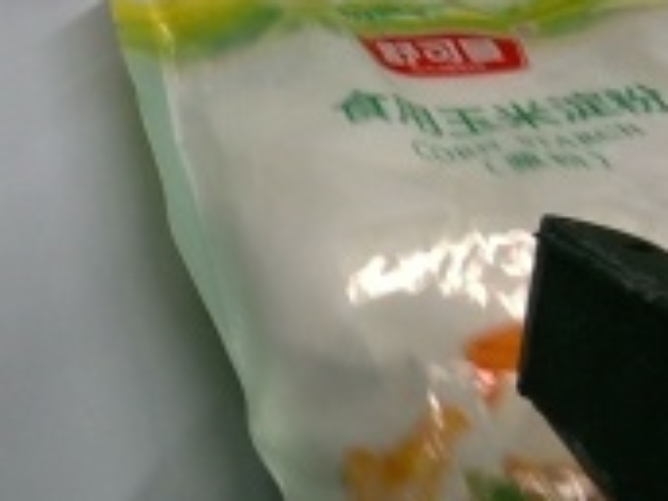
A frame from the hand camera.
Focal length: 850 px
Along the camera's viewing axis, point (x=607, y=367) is 9.2 cm out.
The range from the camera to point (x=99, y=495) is 14.7 cm.
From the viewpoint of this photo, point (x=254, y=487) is 15.6 cm away.
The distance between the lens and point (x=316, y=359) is 14.9 cm.
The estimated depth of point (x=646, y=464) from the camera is 8.8 cm.
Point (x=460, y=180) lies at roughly 17.7 cm from the camera.
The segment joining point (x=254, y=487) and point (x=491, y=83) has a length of 10.5 cm.
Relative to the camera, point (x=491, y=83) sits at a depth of 20.0 cm.
